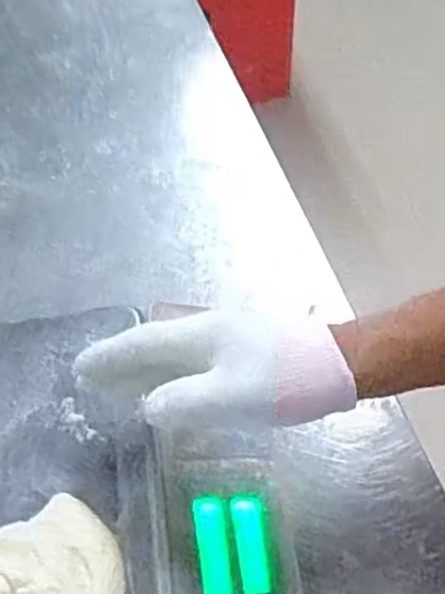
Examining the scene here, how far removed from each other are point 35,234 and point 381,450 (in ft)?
1.340

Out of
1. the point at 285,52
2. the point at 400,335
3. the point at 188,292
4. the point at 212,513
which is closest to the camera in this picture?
the point at 400,335

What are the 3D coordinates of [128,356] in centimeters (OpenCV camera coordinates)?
(-5.6, 3.5, 42.5)

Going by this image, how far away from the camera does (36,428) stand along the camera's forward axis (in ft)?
1.694

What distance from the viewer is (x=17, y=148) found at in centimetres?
79.9

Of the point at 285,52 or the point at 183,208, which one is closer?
the point at 183,208

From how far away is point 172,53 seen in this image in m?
0.822

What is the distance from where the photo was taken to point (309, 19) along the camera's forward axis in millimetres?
1699

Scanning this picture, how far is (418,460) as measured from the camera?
607mm

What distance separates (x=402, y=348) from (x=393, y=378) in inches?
0.88

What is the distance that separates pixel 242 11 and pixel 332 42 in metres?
0.264

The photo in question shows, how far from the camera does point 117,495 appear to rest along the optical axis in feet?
1.606

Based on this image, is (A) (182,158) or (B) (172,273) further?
(A) (182,158)

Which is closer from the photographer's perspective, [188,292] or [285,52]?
[188,292]

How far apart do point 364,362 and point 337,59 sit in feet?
5.314

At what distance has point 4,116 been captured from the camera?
2.694ft

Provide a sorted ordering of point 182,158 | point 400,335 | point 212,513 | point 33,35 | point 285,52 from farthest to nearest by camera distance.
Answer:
point 285,52
point 33,35
point 182,158
point 212,513
point 400,335

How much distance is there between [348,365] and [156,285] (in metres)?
0.325

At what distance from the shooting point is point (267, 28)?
1729 millimetres

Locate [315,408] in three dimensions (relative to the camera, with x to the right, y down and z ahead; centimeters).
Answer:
(5.2, 6.3, 39.2)

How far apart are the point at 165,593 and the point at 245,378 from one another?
0.178 metres

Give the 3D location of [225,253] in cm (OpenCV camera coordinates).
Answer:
(0.3, -4.3, 71.0)

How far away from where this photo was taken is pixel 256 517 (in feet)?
1.775
